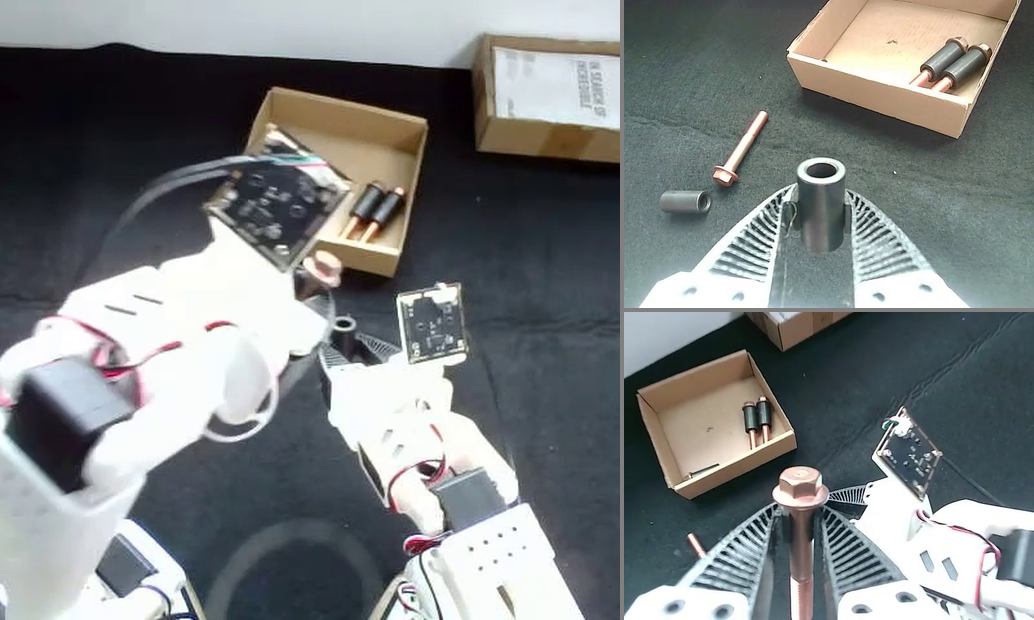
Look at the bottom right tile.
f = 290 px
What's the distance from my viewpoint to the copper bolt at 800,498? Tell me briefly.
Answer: About 11.7 centimetres.
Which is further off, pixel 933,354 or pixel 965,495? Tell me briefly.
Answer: Pixel 933,354 is the more distant one.
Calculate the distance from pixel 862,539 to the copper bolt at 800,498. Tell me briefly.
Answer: Estimated: 3.0 centimetres.
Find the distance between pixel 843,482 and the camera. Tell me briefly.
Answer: Estimated at 36.9 centimetres.
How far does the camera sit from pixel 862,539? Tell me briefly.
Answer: It's 10.1 centimetres away.
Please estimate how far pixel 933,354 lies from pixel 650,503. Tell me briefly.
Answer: I get 46.1 centimetres.
